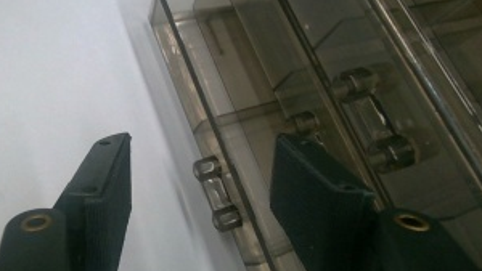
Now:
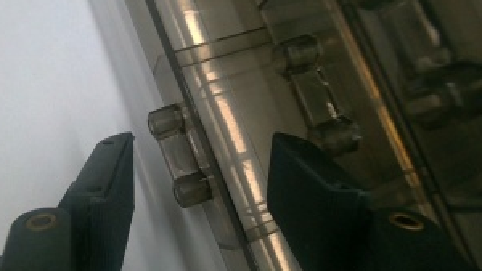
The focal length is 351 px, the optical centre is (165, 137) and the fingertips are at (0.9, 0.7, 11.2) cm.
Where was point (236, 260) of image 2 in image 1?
out of view
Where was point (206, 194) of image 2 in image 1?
[237, 222]
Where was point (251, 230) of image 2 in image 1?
[276, 248]
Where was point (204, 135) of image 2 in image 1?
[237, 176]
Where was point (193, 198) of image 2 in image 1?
[228, 225]
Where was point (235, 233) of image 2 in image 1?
[261, 250]
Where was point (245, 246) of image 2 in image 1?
[270, 260]
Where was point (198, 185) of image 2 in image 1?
[231, 215]
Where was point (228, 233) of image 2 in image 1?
[256, 251]
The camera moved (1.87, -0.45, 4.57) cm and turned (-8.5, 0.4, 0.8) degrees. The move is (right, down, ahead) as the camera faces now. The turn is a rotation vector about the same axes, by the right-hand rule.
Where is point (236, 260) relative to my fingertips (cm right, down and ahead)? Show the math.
Same point in image 1: out of view, so can't triangulate
Depth by eye ~ 12.8 cm
Right of the camera = (x - centre x) * depth / focal length = (236 - 165) * 12.8 / 351 = 2.6 cm
Down from the camera = (y - centre y) * depth / focal length = (260 - 137) * 12.8 / 351 = 4.5 cm
From the fingertips = (right, down, depth) - fingertips = (2.6, 4.5, 12.8) - (0.9, 0.7, 11.2) = (1.7, 3.8, 1.6) cm
Between the fingers? no
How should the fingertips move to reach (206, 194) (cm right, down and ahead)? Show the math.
Same point in image 1: (237, 222)
Lens distortion: small
Without the rotation = (237, 222) rotated by (8.5, -0.4, -0.8) degrees = (234, 167)
Parallax in x = 234 - 206 = 28 px
Pixels from centre = 234 - 165 = 69 px
Depth = (focal length * move right - pixels from centre * move ahead) / parallax = (351 * 1.87 - 69 * 4.57) / 28 = (656.37 - 315.33) / 28 = 341.04 / 28 = 12.2 cm
Right of the camera = (x - centre x) * depth / focal length = (206 - 165) * 12.2 / 351 = 1.4 cm
Down from the camera = (y - centre y) * depth / focal length = (194 - 137) * 12.2 / 351 = 2.0 cm
From the fingertips = (right, down, depth) - fingertips = (1.4, 2.0, 12.2) - (0.9, 0.7, 11.2) = (0.5, 1.3, 1.0) cm
Between the fingers? maybe
